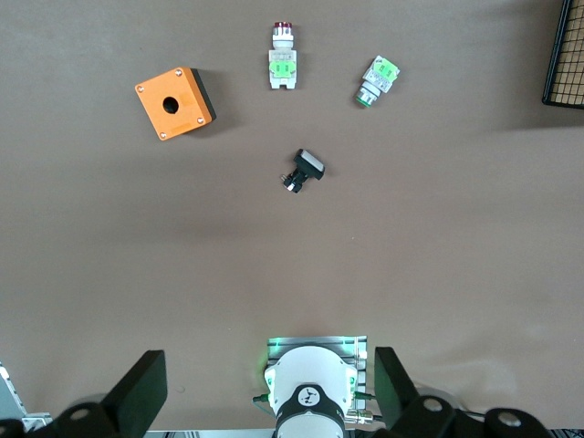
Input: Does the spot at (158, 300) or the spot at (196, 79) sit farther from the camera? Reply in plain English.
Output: The spot at (158, 300) is the farther one.
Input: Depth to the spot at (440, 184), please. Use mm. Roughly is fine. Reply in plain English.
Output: I'd estimate 565 millimeters.
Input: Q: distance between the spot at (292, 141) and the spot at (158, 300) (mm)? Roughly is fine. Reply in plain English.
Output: About 397 millimeters apart.
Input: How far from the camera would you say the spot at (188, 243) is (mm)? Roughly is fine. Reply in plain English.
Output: 622 millimeters or so.
